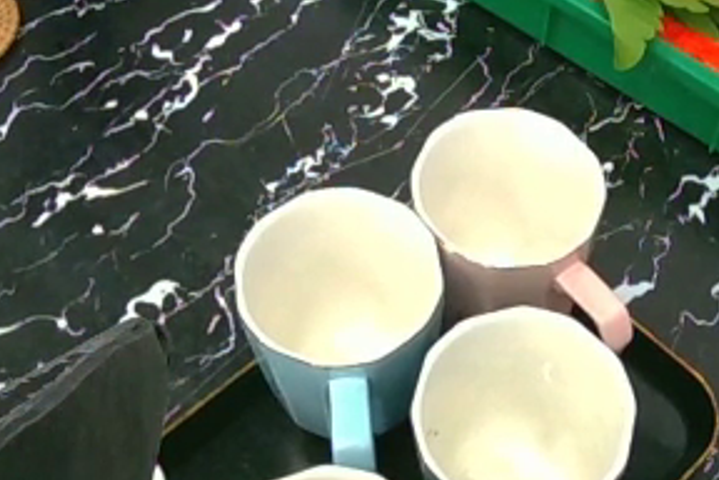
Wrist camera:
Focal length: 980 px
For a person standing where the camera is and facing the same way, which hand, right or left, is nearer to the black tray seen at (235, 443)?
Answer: left
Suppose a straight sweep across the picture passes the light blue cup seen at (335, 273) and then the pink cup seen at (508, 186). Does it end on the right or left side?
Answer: right
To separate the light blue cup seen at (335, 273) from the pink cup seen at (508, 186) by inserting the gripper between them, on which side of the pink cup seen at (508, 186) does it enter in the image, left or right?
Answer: left
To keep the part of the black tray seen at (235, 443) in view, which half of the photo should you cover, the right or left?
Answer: right
